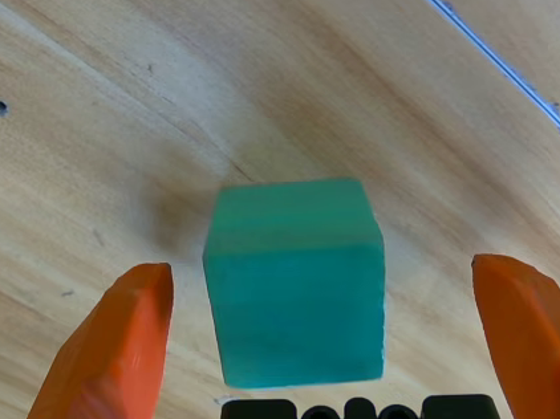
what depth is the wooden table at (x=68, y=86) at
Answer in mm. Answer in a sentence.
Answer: That's 139 millimeters.
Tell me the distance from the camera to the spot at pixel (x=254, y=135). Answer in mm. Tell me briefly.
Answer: About 144 millimeters.
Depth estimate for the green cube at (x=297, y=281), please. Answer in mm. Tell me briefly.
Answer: Roughly 116 millimeters from the viewpoint.
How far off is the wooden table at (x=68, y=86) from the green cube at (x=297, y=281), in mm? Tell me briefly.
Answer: Close to 79 millimeters.
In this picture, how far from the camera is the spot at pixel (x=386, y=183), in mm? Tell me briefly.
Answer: Somewhere near 150 millimeters.
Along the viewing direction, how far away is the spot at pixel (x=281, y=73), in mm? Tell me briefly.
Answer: About 138 millimeters from the camera.
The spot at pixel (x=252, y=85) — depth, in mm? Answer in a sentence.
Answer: I'd say 139 millimeters.
